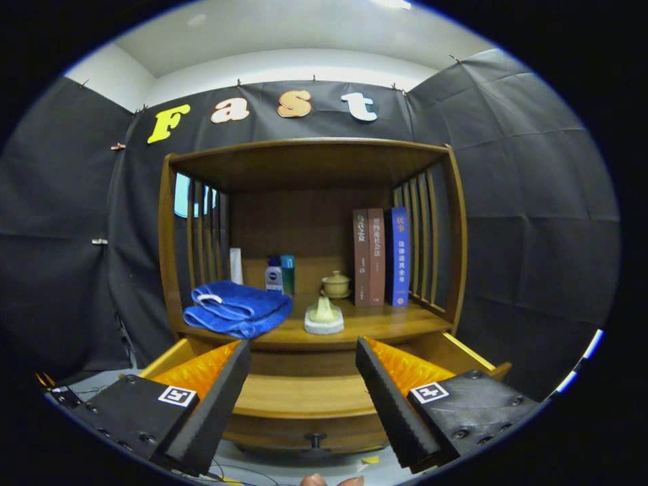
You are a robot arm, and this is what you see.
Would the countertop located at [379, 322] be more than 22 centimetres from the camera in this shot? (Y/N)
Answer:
Y
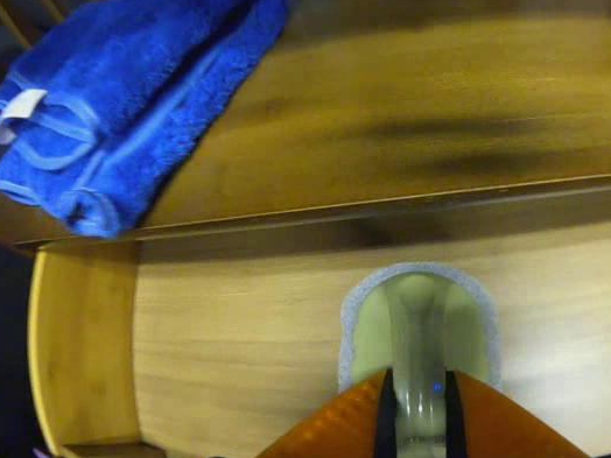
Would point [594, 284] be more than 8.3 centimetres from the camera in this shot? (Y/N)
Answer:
Y
